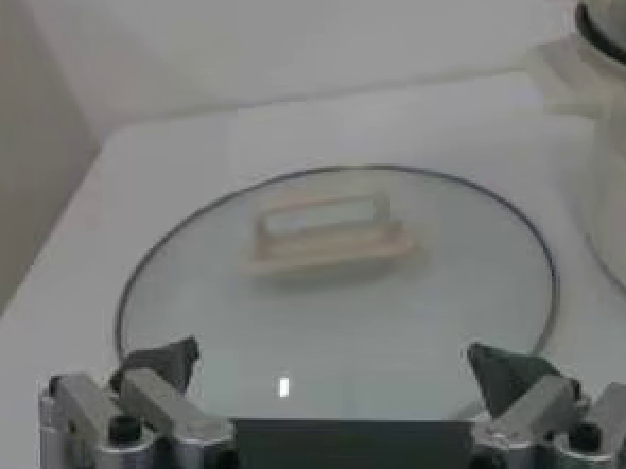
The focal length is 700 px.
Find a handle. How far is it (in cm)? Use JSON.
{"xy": [582, 90], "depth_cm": 34.5}
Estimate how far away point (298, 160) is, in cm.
61.3
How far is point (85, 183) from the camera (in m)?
0.628
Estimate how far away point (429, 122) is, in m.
0.635
